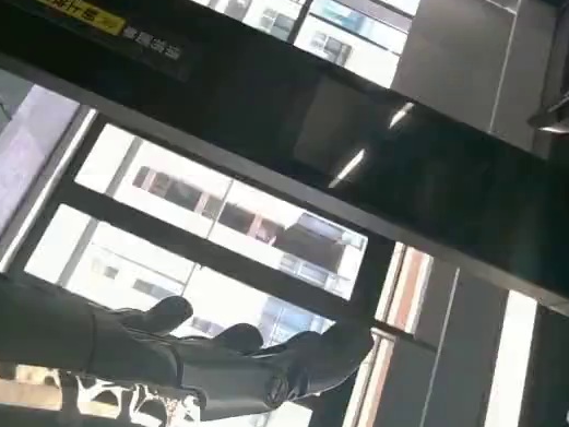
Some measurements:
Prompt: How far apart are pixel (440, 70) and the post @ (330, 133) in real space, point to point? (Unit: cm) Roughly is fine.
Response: about 277 cm

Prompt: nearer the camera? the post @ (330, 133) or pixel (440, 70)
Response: the post @ (330, 133)

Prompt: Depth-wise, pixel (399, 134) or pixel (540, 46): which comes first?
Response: pixel (399, 134)

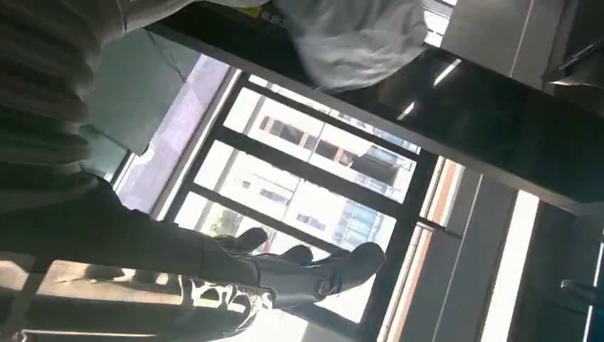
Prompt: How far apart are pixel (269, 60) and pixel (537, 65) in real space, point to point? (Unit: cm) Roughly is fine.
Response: about 305 cm

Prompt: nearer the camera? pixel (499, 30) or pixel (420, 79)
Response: pixel (420, 79)

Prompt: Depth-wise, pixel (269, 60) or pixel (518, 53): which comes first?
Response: pixel (269, 60)

